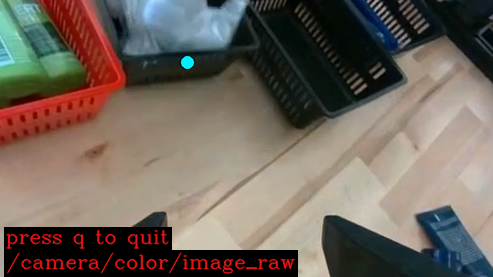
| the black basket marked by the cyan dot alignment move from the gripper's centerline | left: 0.03 m; up: 0.04 m |
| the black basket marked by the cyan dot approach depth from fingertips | 0.19 m |
